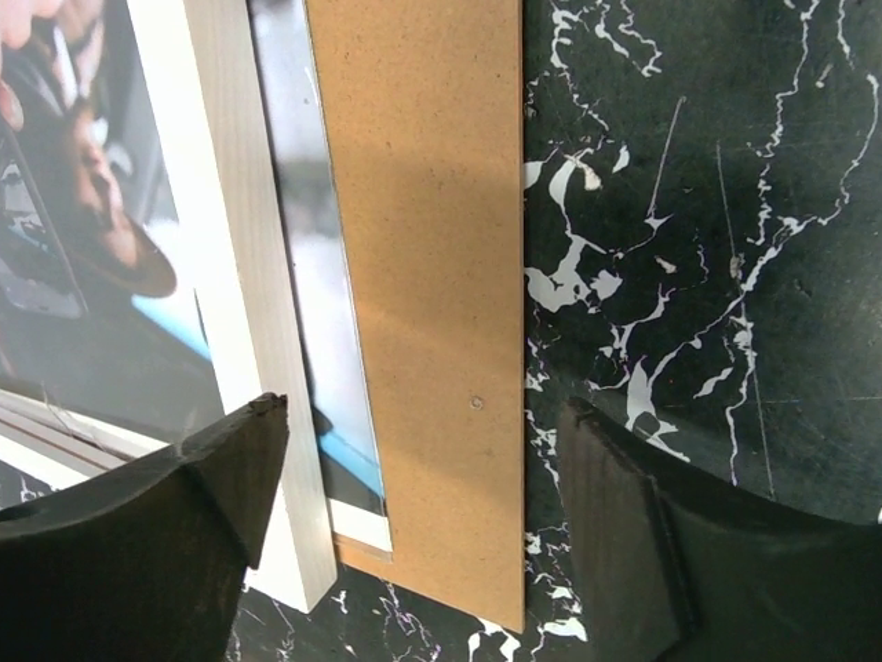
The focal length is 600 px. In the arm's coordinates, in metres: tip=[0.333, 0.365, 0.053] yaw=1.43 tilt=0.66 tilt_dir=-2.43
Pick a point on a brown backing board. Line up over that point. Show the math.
Brown backing board: pixel (416, 58)
Where the gripper would land: (471, 358)
Gap right in the image ≈ -0.016 m
Gap up in the image ≈ 0.079 m
Image right, in the arm's axes = (cos(yaw), sin(yaw)) = (cos(1.43), sin(1.43)) = (0.140, 0.990)
Image up, in the arm's axes = (-sin(yaw), cos(yaw)) = (-0.990, 0.140)
Move = gap right · image right + gap up · image up = -0.016 · (0.140, 0.990) + 0.079 · (-0.990, 0.140) = (-0.080, -0.005) m
New position = tip + move = (0.333, 0.365) + (-0.080, -0.005) = (0.253, 0.360) m
Length of the move = √((-0.080)² + (-0.005)²) = 0.080 m
Lined up already (within 0.02 m)? 0.080 ≥ 0.02, so no
